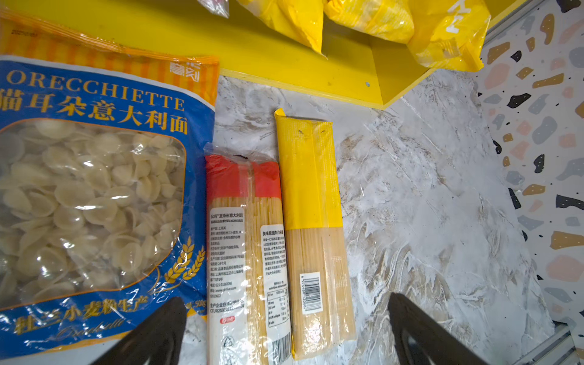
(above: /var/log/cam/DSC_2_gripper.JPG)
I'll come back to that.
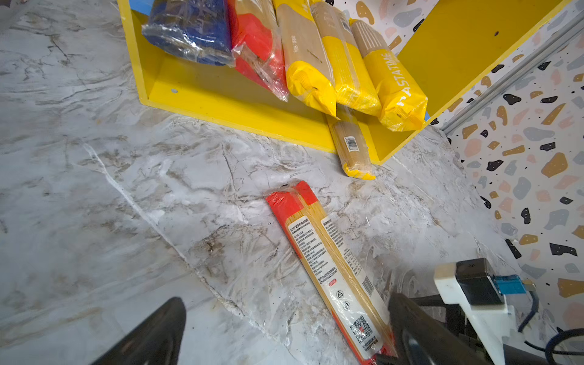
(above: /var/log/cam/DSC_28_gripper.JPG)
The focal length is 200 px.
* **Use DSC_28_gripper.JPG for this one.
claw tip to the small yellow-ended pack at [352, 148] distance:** 378 millimeters
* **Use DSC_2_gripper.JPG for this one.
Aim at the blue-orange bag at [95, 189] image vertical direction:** up
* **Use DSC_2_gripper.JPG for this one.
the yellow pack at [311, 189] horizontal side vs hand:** right
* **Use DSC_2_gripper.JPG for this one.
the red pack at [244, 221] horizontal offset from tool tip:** left by 43 millimeters
